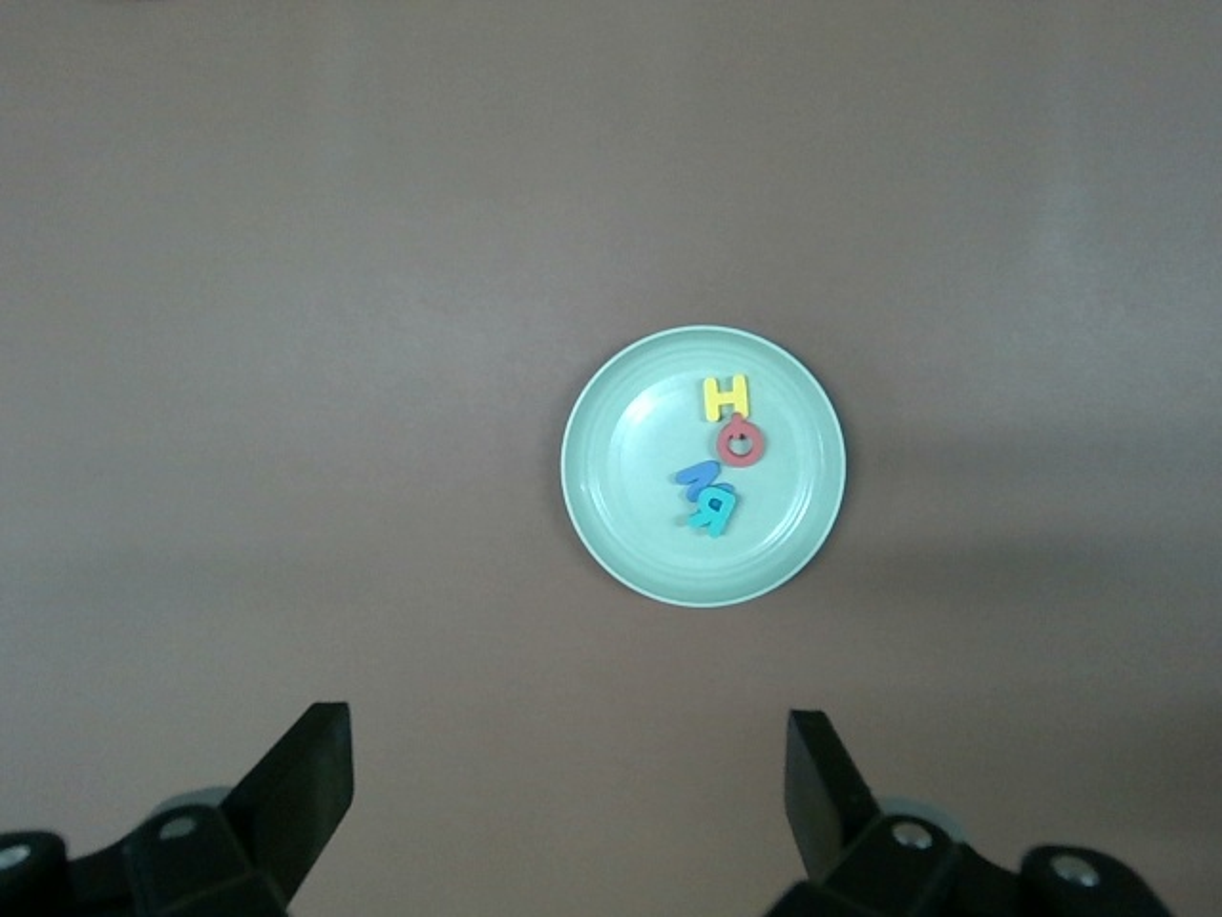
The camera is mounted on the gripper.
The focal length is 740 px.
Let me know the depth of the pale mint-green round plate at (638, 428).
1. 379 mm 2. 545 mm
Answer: 2.
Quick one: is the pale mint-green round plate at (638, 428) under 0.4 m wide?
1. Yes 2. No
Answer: 1.
